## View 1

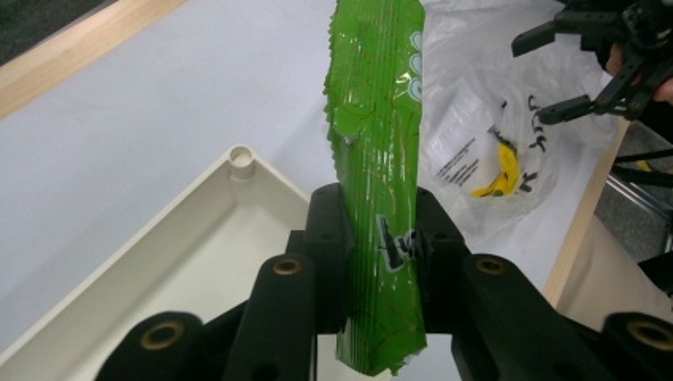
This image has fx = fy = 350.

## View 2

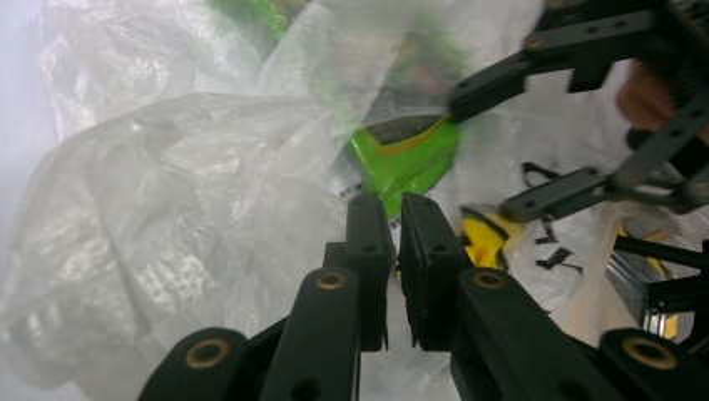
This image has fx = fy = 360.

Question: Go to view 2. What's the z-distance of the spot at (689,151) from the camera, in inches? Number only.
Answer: 5.4

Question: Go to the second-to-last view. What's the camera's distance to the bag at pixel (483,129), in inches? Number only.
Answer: 16.1

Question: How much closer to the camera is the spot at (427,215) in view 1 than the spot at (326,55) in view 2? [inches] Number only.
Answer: 3.4

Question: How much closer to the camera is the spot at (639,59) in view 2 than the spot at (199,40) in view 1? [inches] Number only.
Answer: 8.5

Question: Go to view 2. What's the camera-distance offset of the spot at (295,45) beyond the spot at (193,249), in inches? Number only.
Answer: 2.2

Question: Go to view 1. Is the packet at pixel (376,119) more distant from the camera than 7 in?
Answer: Nope.

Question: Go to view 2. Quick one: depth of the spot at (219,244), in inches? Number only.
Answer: 4.8

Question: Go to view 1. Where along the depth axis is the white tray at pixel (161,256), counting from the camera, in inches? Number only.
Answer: 10.2

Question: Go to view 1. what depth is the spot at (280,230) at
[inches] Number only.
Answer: 12.5

